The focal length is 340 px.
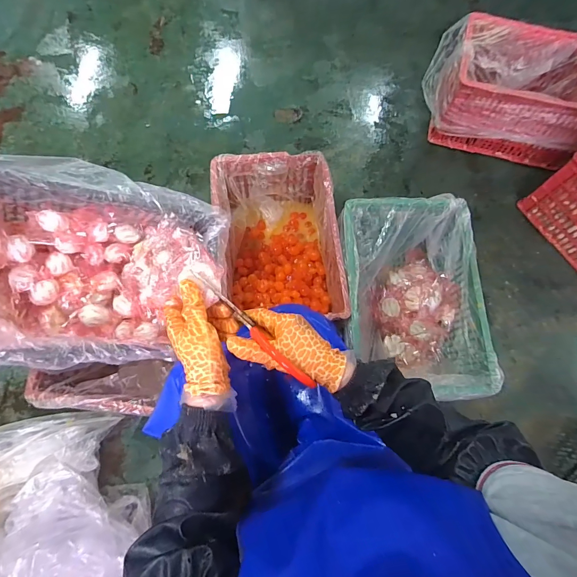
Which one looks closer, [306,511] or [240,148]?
[306,511]

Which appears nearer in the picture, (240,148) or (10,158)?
(10,158)

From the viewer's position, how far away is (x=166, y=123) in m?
1.19

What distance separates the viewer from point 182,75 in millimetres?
1238

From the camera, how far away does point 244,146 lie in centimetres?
115.5

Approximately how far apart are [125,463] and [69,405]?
30.6 centimetres

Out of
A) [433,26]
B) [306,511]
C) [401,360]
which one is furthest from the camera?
[433,26]

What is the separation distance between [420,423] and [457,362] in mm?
501

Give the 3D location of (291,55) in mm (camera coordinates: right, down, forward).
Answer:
(14, -929, 1356)

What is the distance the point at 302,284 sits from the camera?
941 millimetres

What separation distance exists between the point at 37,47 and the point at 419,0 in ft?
4.90

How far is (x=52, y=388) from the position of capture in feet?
2.28

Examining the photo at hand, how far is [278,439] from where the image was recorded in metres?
0.55

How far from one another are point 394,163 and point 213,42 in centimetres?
82.1

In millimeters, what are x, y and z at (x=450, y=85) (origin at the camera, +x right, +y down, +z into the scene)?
(468, -588, 984)

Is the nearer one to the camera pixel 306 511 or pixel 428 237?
pixel 306 511

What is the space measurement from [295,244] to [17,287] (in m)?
0.65

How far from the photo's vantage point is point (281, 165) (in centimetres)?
89.5

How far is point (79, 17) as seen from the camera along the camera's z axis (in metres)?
1.30

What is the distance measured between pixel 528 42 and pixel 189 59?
1096 mm

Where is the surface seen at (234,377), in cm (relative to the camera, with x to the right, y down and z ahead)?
(-8.9, 14.7, 56.1)

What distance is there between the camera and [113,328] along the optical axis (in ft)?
2.26

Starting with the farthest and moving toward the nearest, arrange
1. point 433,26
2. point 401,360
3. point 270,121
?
point 433,26
point 270,121
point 401,360
